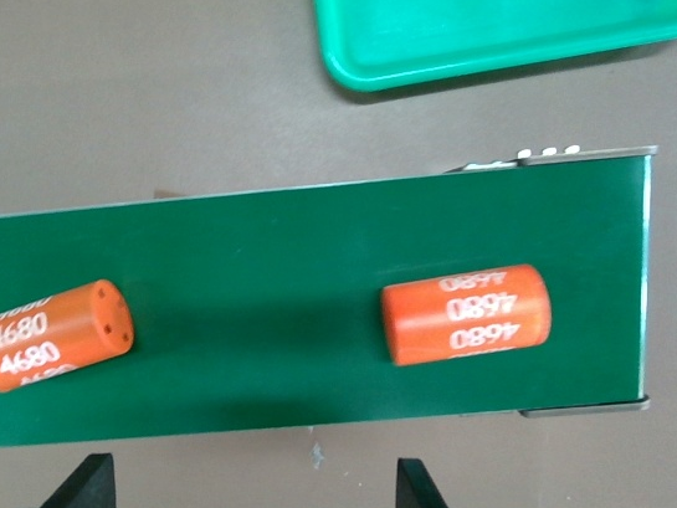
In camera coordinates, the green tray at pixel (383, 41) has a depth of 13.1 inches.
The camera sees the orange cylinder at pixel (49, 337) at a depth of 10.5 inches.
Per the wrist feed, pointing the jaws at the orange cylinder at pixel (49, 337) needs a move up.
The orange cylinder at pixel (49, 337) lies to the gripper's left.
With respect to the fingers, the green tray at pixel (383, 41) is located on the right.
Looking through the wrist camera, the vertical separation between the gripper's forward line and the green tray at pixel (383, 41) is 8.5 inches up.
